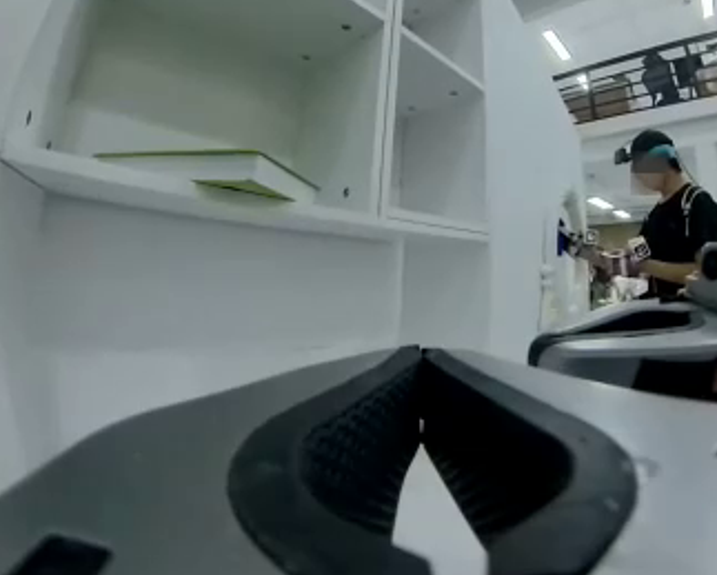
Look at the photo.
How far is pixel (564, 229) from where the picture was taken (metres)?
The camera is 1.465 metres from pixel (564, 229).
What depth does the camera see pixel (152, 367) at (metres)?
It's about 0.509 metres away.
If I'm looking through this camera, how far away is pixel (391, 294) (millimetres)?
784 millimetres, roughly.
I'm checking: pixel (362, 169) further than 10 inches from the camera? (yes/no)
Yes
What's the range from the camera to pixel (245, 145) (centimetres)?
Maybe 53.4 centimetres.
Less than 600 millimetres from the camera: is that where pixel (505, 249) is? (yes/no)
No
